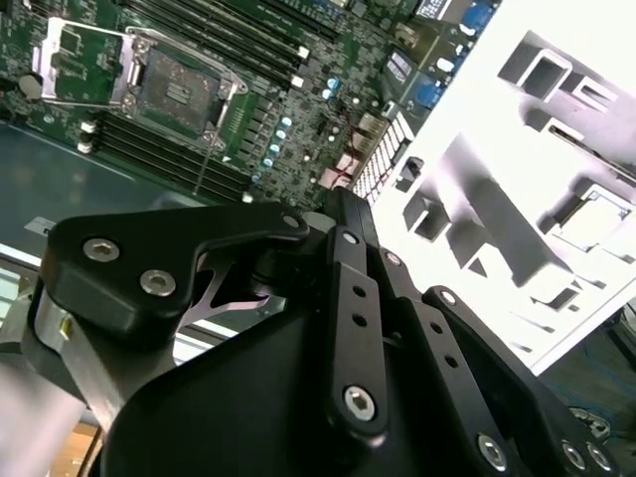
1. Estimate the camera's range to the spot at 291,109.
Around 335 mm
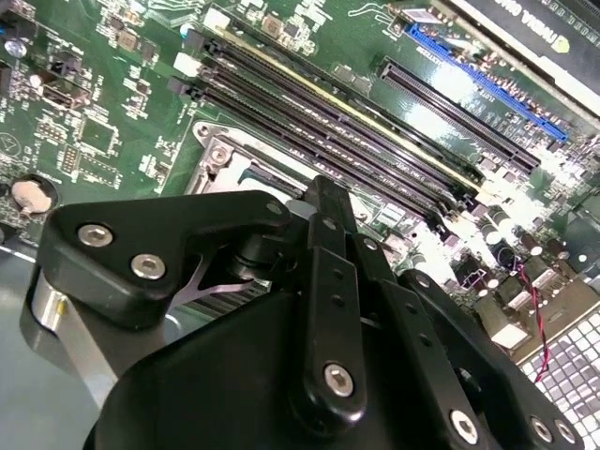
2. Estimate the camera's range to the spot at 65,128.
Around 186 mm
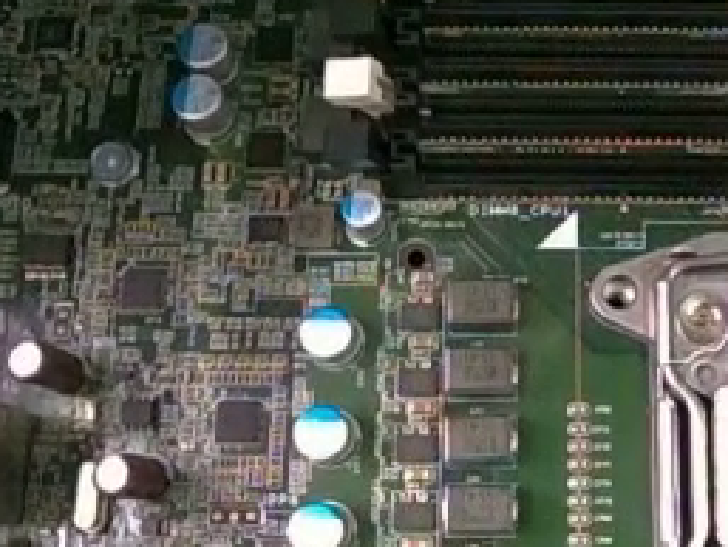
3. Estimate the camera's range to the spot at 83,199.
Around 194 mm
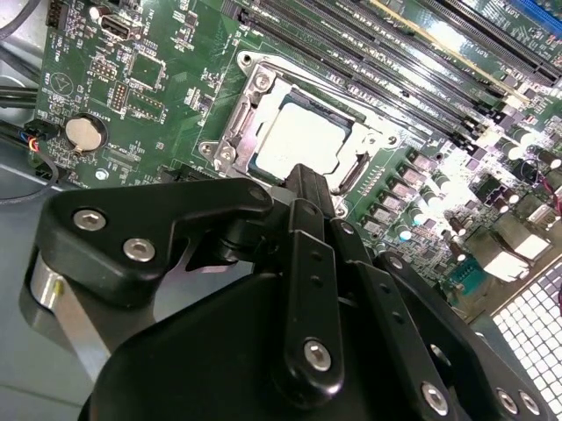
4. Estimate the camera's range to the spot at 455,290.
Around 263 mm
